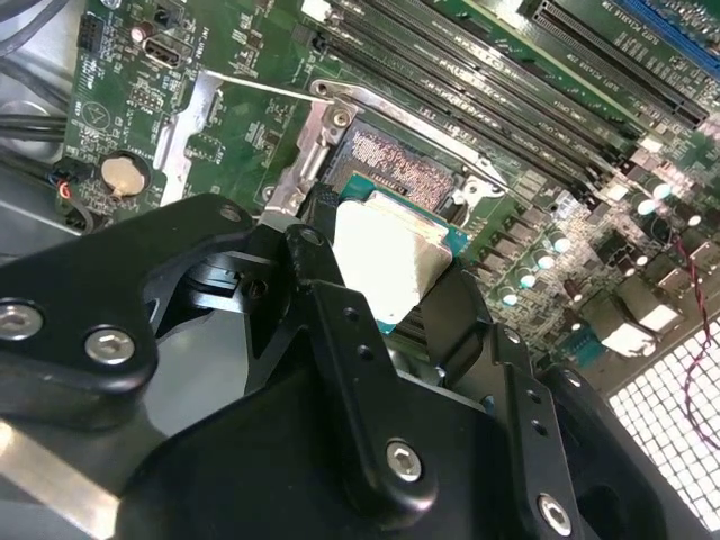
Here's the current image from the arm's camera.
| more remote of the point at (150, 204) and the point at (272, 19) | the point at (150, 204) |
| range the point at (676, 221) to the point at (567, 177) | 64 mm |
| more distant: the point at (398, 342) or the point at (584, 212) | the point at (398, 342) |
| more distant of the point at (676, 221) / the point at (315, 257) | the point at (676, 221) |
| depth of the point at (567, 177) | 208 mm |
